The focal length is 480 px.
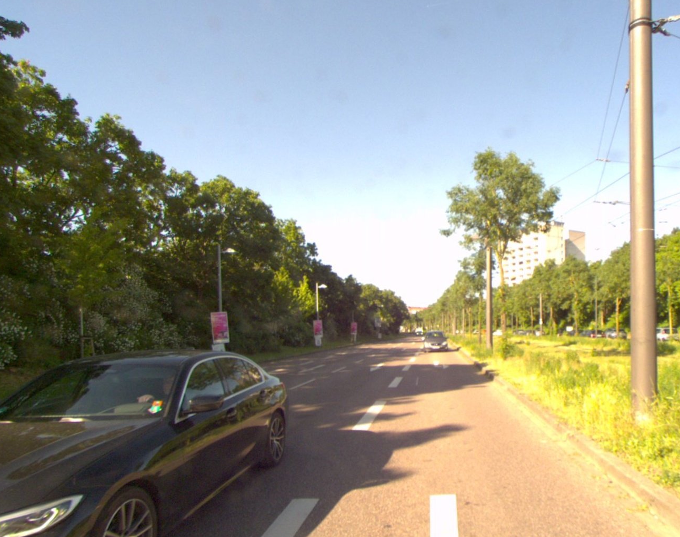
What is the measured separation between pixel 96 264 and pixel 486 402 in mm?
17973

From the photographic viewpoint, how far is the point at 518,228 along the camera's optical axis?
16993 mm

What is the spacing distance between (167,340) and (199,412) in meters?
23.5

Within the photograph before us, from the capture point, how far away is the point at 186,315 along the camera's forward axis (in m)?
30.4

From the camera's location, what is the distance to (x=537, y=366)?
46.5 feet

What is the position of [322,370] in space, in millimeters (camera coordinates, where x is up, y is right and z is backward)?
(-4711, -620, -22238)

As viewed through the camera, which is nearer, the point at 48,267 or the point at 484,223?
the point at 484,223

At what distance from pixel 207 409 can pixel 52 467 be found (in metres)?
1.56

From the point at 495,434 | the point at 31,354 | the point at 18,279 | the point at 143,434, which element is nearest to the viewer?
the point at 143,434

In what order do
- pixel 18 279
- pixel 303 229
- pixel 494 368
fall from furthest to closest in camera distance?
1. pixel 303 229
2. pixel 18 279
3. pixel 494 368

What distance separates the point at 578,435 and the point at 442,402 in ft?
16.1

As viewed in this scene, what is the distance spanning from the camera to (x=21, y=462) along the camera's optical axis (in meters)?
3.31

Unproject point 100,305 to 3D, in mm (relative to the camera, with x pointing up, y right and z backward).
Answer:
(-1877, -10705, -24261)

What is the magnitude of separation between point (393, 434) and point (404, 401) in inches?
146

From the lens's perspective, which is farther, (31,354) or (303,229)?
(303,229)

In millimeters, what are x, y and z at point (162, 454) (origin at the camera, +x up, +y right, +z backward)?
(-1383, -1273, -3653)

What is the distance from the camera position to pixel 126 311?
24825 millimetres

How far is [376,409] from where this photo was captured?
10102mm

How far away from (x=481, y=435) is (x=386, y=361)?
19.3m

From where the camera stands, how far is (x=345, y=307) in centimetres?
6291

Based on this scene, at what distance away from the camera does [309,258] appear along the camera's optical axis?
59.1 metres

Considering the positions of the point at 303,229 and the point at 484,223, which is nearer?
the point at 484,223

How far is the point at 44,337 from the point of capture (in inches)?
842
